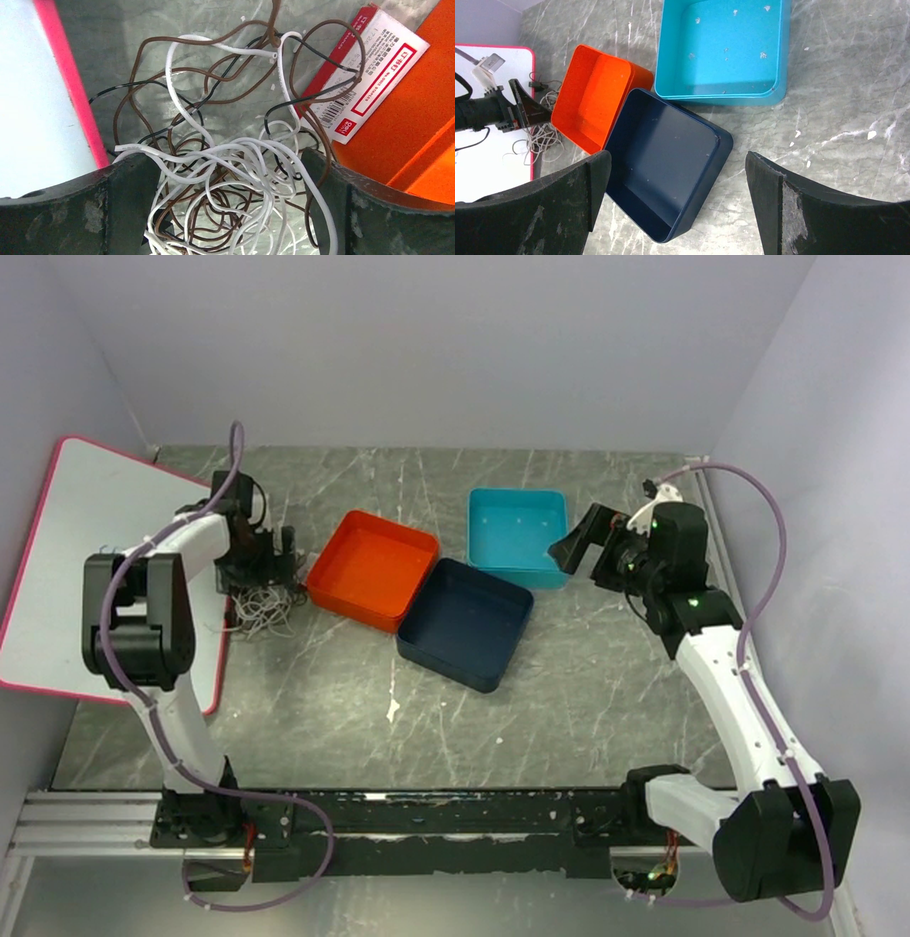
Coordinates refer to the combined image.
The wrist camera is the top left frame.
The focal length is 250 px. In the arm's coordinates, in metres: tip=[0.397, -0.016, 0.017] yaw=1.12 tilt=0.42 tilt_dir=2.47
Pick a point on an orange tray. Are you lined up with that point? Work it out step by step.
Orange tray: pixel (438, 101)
Where the gripper would land: (230, 138)
Gap right in the image ≈ 0.094 m
Gap up in the image ≈ 0.041 m
Image right, in the arm's axes = (cos(yaw), sin(yaw)) = (cos(1.12), sin(1.12)) = (0.436, 0.900)
Image up, in the arm's axes = (-sin(yaw), cos(yaw)) = (-0.900, 0.436)
Move = gap right · image right + gap up · image up = 0.094 · (0.436, 0.900) + 0.041 · (-0.900, 0.436) = (0.004, 0.102) m
Goal = tip + move = (0.397, -0.016) + (0.004, 0.102) = (0.401, 0.086) m
Distance to move = √(0.004² + 0.102²) = 0.102 m
Lined up (within 0.02 m)? 0.102 ≥ 0.02, so no
